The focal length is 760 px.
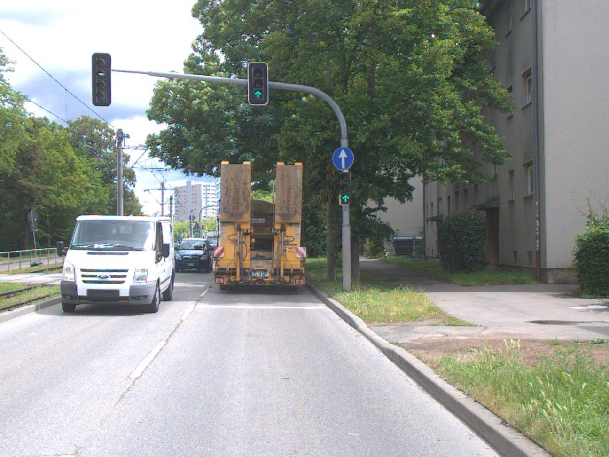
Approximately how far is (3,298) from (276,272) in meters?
7.37

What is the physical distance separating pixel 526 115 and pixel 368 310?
1246 cm

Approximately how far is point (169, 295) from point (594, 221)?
11.3m

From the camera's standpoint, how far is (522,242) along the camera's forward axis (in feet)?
83.0

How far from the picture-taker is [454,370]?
8290 millimetres

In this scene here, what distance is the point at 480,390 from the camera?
7.00 metres

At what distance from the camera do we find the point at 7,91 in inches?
1869

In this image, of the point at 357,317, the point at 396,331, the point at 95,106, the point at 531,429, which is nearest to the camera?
the point at 531,429

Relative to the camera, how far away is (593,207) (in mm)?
20590

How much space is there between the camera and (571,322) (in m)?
14.0

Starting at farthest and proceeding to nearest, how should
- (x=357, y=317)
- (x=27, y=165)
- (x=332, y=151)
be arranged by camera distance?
(x=27, y=165) → (x=332, y=151) → (x=357, y=317)

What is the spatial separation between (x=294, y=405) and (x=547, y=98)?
17.6 meters

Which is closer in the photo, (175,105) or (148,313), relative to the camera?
(148,313)

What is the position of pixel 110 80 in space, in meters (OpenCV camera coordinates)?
(-5.06, -3.69, 19.65)

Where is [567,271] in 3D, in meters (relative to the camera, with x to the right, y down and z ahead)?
(7.65, 1.22, 22.48)

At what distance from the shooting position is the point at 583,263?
66.1 feet

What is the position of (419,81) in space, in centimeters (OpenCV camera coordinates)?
(295, -362, 1979)

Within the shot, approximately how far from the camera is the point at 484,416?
21.1 ft

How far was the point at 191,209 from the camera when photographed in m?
77.8

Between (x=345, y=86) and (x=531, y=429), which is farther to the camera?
(x=345, y=86)

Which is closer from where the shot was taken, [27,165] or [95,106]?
[95,106]

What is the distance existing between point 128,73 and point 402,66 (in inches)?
288

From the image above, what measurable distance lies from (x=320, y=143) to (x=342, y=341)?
10329 millimetres
